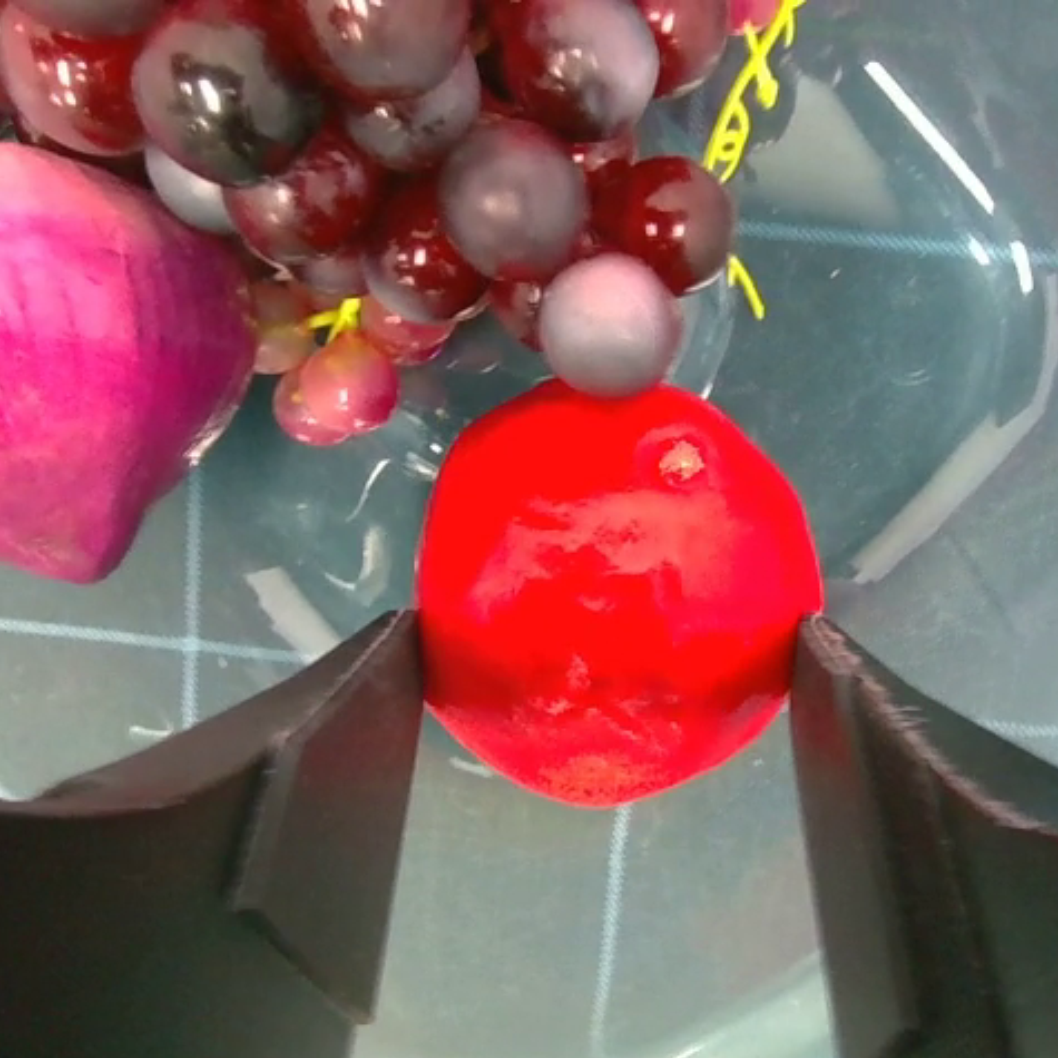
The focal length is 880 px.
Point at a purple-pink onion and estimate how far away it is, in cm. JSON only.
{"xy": [41, 379], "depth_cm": 11.8}
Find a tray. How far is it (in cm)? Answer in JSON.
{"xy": [976, 335], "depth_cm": 19.4}
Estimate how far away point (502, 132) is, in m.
0.112
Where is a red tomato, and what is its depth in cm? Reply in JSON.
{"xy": [620, 591], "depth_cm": 12.5}
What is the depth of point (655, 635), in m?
0.126
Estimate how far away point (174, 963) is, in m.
0.065
